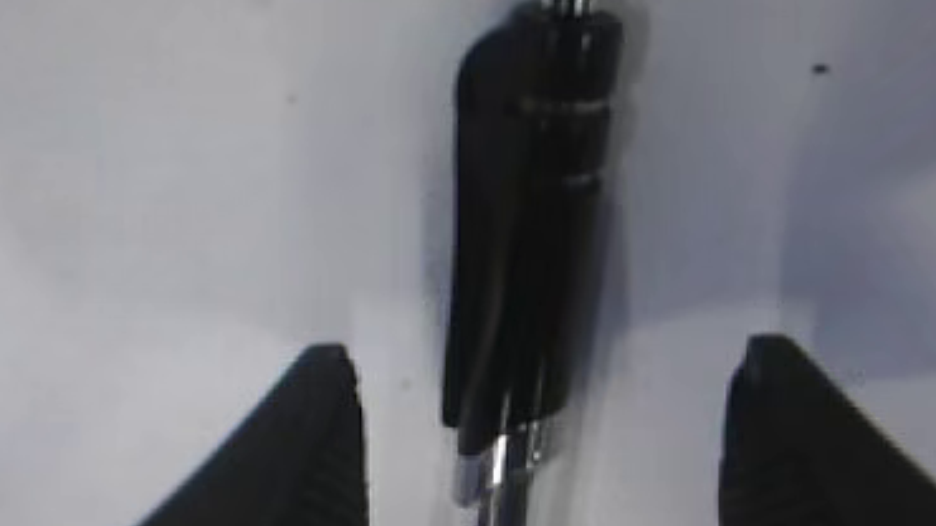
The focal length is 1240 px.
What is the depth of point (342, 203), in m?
0.14
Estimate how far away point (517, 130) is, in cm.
12.1
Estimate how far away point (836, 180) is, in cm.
12.8
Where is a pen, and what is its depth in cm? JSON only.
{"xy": [537, 77], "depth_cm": 12.0}
